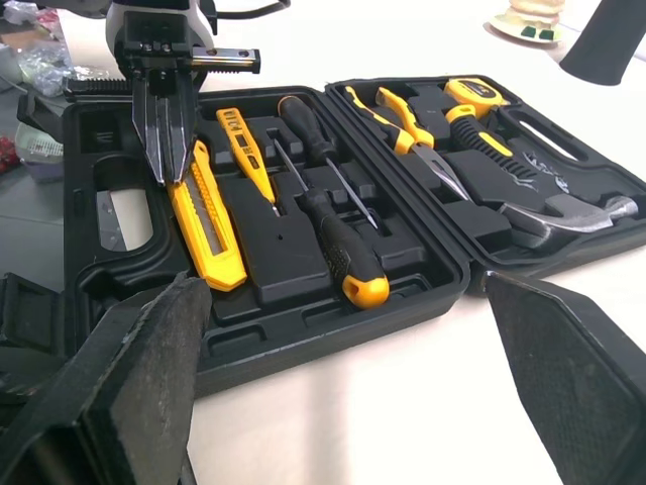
the spot at column 149, row 422 camera depth:
2.5 inches
the spot at column 99, row 400 to the spot at column 487, row 126 dist:
14.2 inches
the spot at column 99, row 400 distance from lens:
2.1 inches
camera-nearest of the spot at column 139, row 310 and the spot at column 552, row 83:
the spot at column 139, row 310
farther of the spot at column 264, row 154 and the spot at column 487, row 126:
the spot at column 487, row 126
